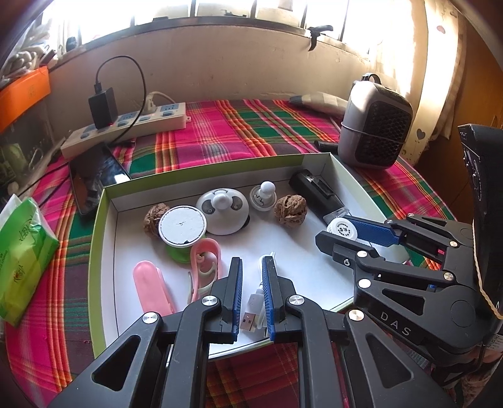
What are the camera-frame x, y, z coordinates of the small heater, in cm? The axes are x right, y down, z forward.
(16.5, -12.6, 19.0)
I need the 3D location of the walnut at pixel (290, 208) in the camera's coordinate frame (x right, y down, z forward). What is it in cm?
(3.2, -0.4, 15.6)
